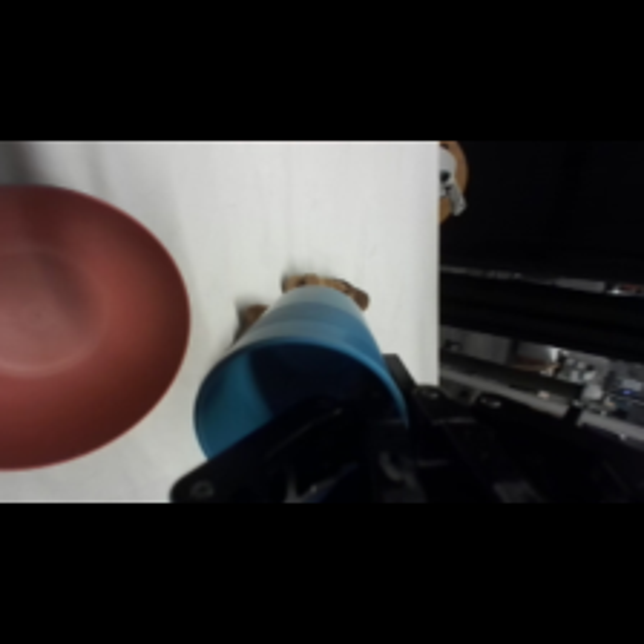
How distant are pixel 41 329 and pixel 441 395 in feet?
0.933

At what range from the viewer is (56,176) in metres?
0.249

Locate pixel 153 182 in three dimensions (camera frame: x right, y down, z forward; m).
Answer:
(-0.145, -0.123, 0.297)

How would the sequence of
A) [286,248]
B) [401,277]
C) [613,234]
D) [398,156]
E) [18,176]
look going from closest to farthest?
[18,176] < [286,248] < [398,156] < [401,277] < [613,234]

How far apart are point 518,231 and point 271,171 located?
0.932 meters

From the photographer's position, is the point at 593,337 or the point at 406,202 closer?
the point at 406,202

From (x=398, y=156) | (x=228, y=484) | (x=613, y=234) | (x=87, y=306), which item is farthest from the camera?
(x=613, y=234)

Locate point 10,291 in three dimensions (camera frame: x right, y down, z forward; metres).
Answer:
(-0.216, -0.024, 0.240)

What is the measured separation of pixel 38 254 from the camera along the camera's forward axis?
0.812 feet

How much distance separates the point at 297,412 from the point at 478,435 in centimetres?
5.2

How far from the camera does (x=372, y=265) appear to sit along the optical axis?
1.807 feet

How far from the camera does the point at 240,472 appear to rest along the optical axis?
0.087 m

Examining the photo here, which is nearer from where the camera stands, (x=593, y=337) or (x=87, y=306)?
(x=87, y=306)

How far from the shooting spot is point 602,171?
2.920 ft

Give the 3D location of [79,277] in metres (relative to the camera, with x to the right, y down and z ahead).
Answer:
(-0.188, -0.038, 0.267)

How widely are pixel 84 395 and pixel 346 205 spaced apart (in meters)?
0.376

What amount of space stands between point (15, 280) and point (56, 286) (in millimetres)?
23

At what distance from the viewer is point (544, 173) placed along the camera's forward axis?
3.166 feet

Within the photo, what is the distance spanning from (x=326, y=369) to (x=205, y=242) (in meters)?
0.220

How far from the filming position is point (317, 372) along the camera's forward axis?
7.31 inches

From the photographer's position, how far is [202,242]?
338mm

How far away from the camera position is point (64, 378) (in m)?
0.269

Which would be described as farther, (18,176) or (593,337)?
(593,337)
